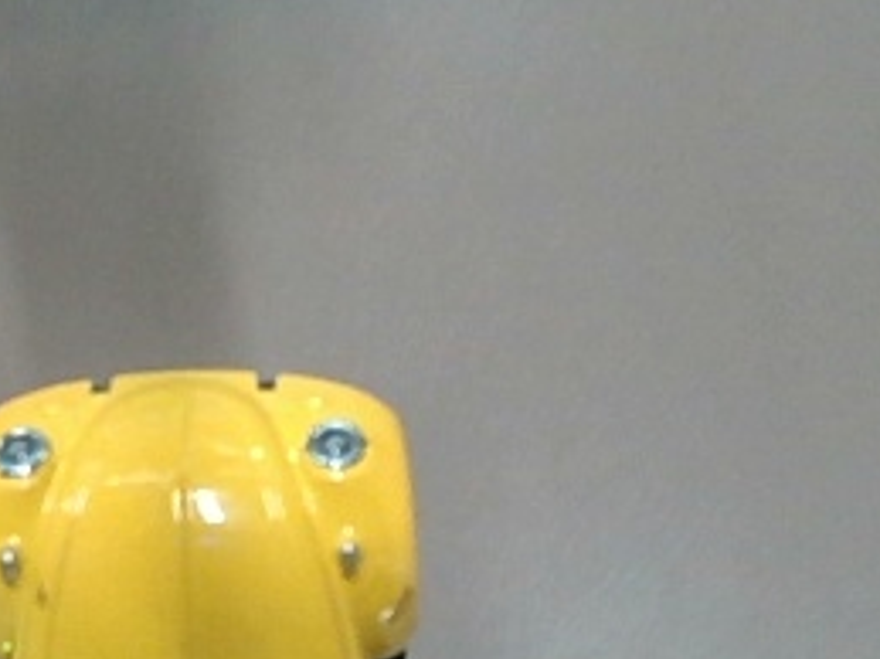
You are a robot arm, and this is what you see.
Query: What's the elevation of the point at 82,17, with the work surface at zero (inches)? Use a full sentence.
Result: Measured up from the work surface, the point at 82,17 is at 0 inches.
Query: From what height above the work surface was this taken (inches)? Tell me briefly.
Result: The camera is 12 inches above the work surface.
